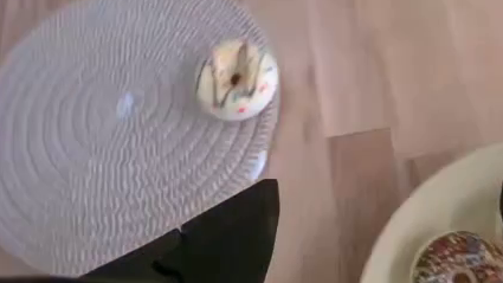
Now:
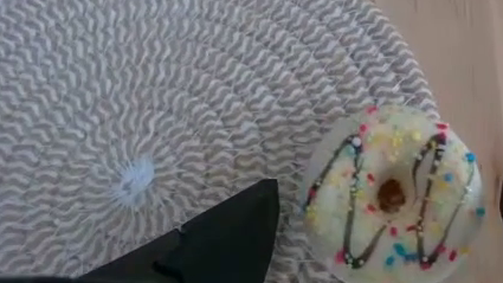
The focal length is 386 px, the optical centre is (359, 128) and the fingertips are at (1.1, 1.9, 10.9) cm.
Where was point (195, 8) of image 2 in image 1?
[140, 18]
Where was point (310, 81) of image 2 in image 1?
[203, 41]
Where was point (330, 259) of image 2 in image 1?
[214, 108]
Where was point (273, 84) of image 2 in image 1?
[185, 47]
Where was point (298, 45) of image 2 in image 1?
[195, 26]
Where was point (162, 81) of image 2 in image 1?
[129, 57]
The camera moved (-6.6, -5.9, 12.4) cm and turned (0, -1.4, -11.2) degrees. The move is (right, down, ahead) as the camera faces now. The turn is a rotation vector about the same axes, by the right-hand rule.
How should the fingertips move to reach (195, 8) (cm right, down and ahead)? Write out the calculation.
Match in image 1: (140, 18)
Lens distortion: small, but there's too little parallax to triangulate reliably
Estimated depth ≈ 14.0 cm
Right of the camera = (x - centre x) · depth / focal length = (195 - 359) · 14.0 / 386 = -5.9 cm
Down from the camera = (y - centre y) · depth / focal length = (8 - 128) · 14.0 / 386 = -4.4 cm
Offset = (right, down, depth) - fingertips = (-5.9, -4.4, 14.0) - (1.1, 1.9, 10.9) = (-7.0, -6.3, 3.1) cm
Is that point where the fingertips would close? no
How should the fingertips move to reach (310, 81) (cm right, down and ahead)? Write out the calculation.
Match in image 1: (203, 41)
Lens distortion: small
Corrected for the turn = (203, 41) rotated by (0, 1.4, 11.2) degrees = (233, 14)
Disparity in x = 233 - 310 = -77 px
Pixels from centre = 233 - 359 = -126 px
Depth = (focal length · move right - pixels from centre · move ahead) / disparity = (386 · (-6.6) - (-126) · 12.4) / (-77) = (-2547.6 - (-1562.4)) / (-77) = -985.2 / (-77) = 12.8 cm
Right of the camera = (x - centre x) · depth / focal length = (310 - 359) · 12.8 / 386 = -1.6 cm
Down from the camera = (y - centre y) · depth / focal length = (81 - 128) · 12.8 / 386 = -1.6 cm
Offset = (right, down, depth) - fingertips = (-1.6, -1.6, 12.8) - (1.1, 1.9, 10.9) = (-2.7, -3.5, 1.9) cm
Is that point where the fingertips would close? no
